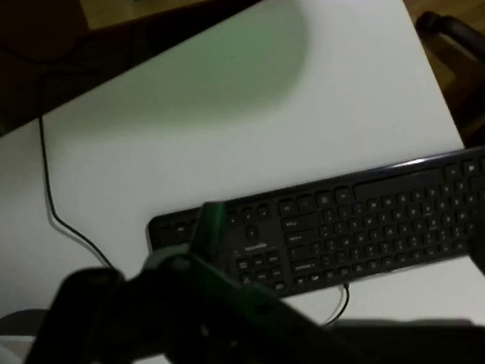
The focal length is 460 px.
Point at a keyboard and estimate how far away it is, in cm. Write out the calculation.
Position in the image: (329, 231)
Endpoints: (349, 174), (371, 275)
Apparent size = √((371 − 349)² + (275 − 174)²) = 103 px
Real size ≈ 13.2 cm
Depth = focal length × real size ÷ apparent size = 460 × 13.2 ÷ 103 = 59.0 cm
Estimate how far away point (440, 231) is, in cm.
58.3
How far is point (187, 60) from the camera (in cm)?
54.0
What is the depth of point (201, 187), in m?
0.566
